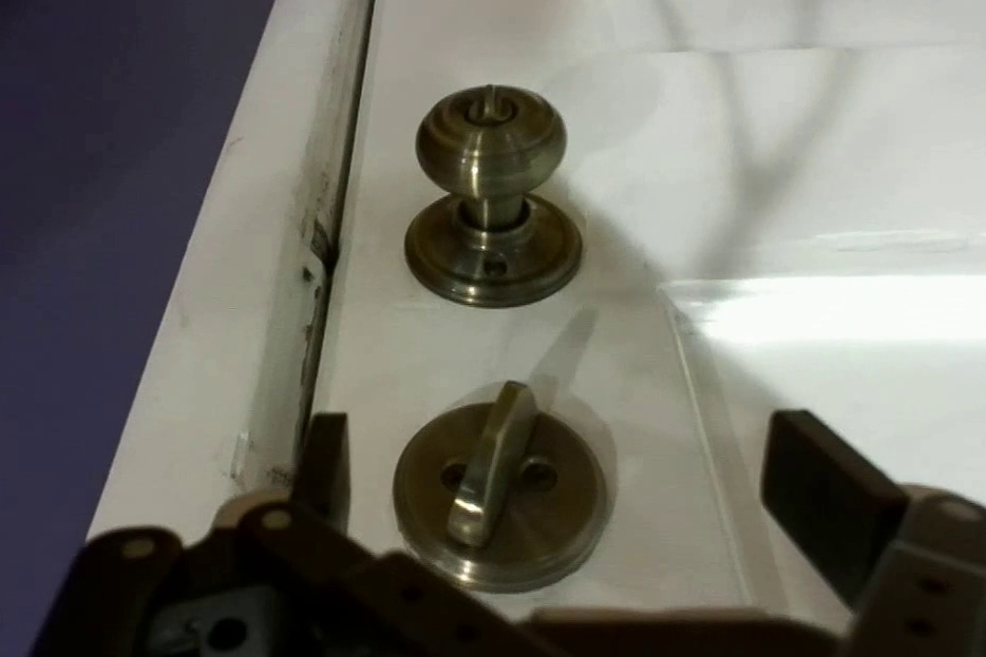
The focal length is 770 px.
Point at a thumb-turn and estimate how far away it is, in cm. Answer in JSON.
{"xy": [496, 464], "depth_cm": 20.5}
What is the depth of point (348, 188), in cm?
33.9
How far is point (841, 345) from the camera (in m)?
0.289
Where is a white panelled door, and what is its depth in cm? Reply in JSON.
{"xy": [945, 387], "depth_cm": 27.4}
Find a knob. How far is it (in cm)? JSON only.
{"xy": [491, 160], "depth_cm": 25.7}
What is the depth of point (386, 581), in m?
0.093
